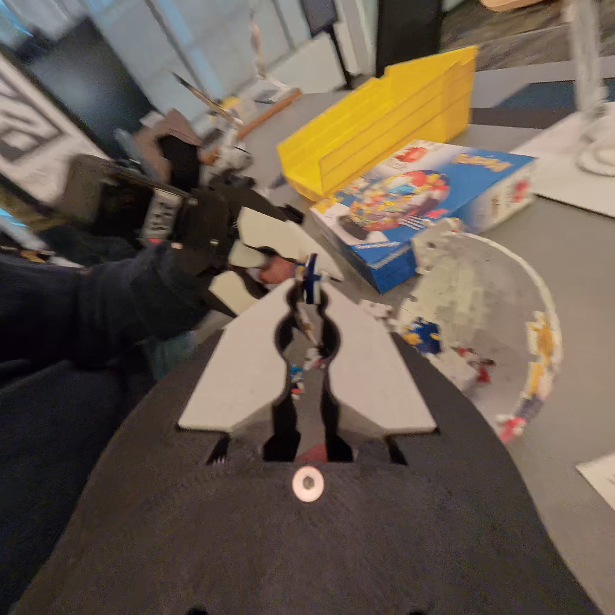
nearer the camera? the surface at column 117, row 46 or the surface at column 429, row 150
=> The surface at column 429, row 150
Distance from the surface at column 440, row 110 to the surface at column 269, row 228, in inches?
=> 15.7 in
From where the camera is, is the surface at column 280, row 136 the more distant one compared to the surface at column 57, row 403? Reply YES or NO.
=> YES
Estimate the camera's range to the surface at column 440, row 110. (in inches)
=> 15.7 in
